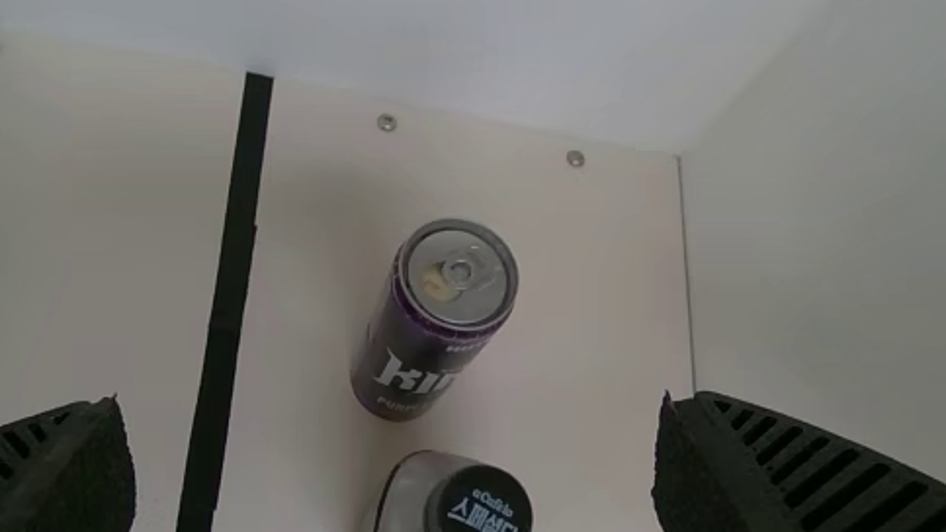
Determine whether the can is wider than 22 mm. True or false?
true
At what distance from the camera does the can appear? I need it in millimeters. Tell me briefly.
Roughly 332 mm.
